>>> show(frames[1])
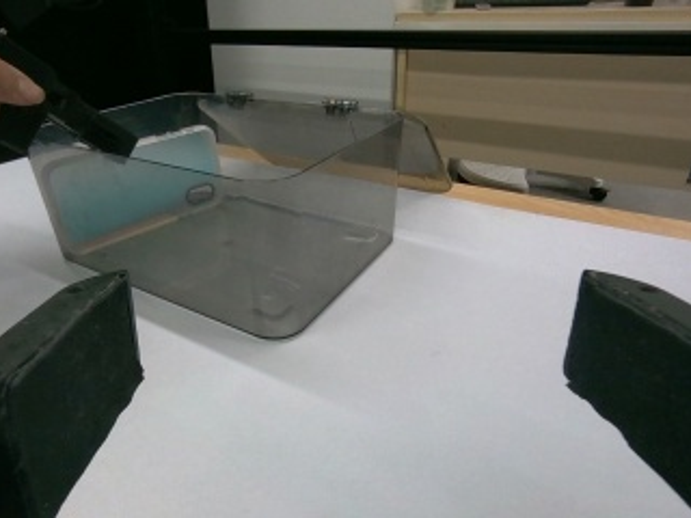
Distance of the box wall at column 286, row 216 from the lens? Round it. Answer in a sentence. The range from the camera to the box wall at column 286, row 216 is 23 cm.
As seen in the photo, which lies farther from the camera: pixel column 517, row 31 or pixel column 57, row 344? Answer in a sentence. Comparing how far pixel column 517, row 31 and pixel column 57, row 344 are from the camera, the farther is pixel column 517, row 31.
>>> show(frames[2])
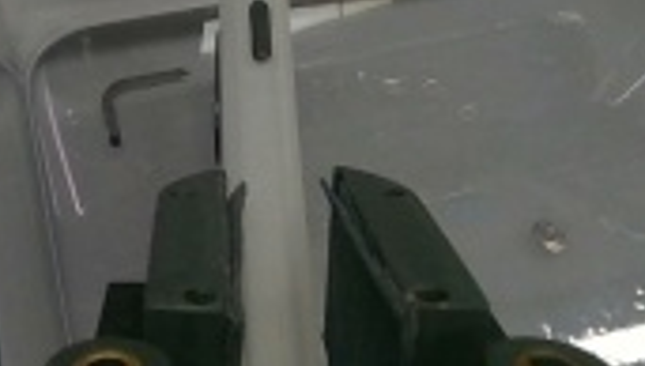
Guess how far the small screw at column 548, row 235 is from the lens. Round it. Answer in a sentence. The camera sees the small screw at column 548, row 235 at a depth of 20 cm.
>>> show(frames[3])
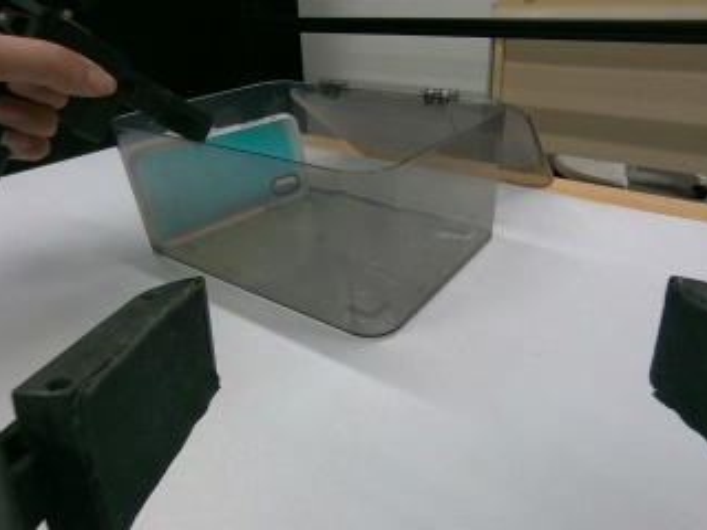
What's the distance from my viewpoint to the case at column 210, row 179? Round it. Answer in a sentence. From the viewpoint of this photo, the case at column 210, row 179 is 29 cm away.
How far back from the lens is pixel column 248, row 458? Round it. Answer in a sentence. The distance from the camera to pixel column 248, row 458 is 21 cm.
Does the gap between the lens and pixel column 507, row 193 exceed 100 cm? No.
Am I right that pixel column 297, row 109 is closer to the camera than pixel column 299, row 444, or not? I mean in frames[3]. No.
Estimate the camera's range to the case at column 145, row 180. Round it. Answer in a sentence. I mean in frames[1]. The case at column 145, row 180 appears at a camera distance of 26 cm.
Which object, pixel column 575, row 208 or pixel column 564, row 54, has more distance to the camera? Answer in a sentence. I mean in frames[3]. Out of pixel column 575, row 208 and pixel column 564, row 54, the one further from the camera is pixel column 564, row 54.
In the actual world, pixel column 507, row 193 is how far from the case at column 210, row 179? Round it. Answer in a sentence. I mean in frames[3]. The real-world distance between pixel column 507, row 193 and the case at column 210, row 179 is approximately 27 cm.
